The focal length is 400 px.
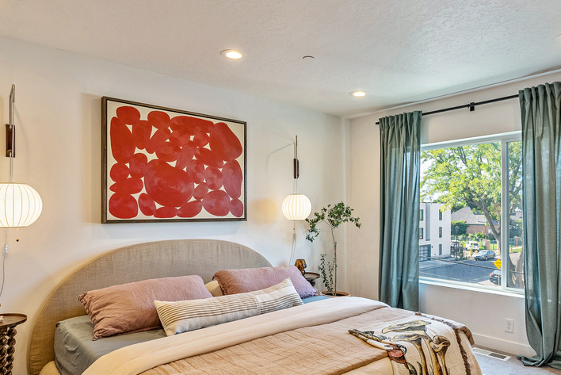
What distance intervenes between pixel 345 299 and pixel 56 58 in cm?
277

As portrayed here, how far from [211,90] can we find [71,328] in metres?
2.28

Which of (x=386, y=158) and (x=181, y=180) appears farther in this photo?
(x=386, y=158)

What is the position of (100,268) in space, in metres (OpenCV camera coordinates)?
(-1.34, 0.62, 3.13)

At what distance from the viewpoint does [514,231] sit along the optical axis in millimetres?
3486

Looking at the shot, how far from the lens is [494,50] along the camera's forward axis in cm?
281

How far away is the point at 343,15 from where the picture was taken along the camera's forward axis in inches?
94.6

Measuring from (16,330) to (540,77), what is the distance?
176 inches

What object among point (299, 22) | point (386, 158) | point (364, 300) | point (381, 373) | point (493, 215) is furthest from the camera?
point (386, 158)

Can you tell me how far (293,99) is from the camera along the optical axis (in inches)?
166

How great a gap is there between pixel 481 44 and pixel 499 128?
1.14 metres

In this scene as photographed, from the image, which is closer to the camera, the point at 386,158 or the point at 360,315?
the point at 360,315

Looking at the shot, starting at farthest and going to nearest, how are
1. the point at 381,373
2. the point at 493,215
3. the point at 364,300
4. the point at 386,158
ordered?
the point at 386,158 > the point at 493,215 > the point at 364,300 > the point at 381,373

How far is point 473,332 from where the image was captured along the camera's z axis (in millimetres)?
3627

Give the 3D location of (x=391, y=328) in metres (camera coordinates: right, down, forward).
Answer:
(0.69, 0.87, 2.35)

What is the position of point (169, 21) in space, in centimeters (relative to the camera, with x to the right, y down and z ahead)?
(-65, -100, 259)

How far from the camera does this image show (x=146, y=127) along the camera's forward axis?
344 cm

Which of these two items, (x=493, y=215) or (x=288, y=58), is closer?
(x=288, y=58)

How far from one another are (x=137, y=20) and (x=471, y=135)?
3.00 meters

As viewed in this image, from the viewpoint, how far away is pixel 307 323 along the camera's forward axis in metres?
2.53

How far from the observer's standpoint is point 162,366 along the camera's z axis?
1925 mm

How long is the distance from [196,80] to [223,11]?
1353mm

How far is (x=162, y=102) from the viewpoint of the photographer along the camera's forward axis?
359cm
